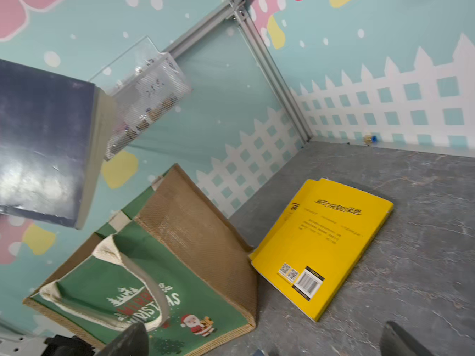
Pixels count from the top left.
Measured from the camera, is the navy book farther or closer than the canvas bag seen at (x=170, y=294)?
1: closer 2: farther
1
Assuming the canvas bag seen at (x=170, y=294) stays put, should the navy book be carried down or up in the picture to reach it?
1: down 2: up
1
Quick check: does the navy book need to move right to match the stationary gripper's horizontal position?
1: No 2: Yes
2
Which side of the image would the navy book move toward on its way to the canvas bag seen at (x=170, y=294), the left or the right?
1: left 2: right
2
